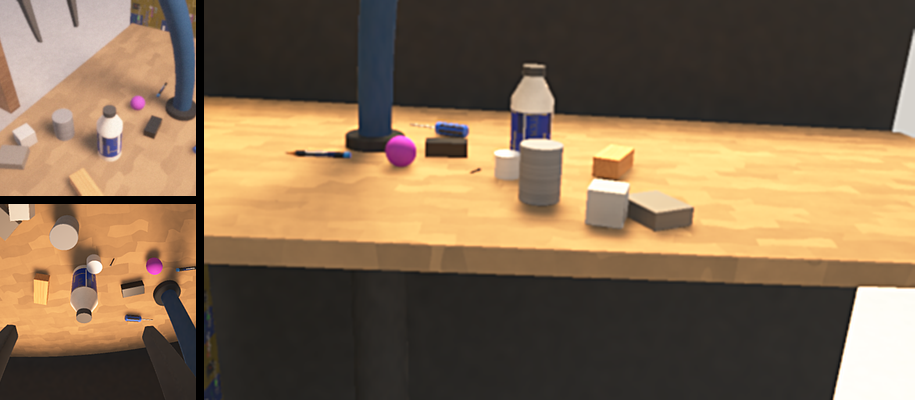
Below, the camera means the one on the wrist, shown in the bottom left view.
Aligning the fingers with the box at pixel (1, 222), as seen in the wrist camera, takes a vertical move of 87 mm up.
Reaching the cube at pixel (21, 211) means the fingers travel 113 mm to the left, 100 mm up and 219 mm forward.
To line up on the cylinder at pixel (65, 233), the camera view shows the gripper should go up.
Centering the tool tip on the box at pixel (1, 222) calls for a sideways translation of 170 mm to the left.
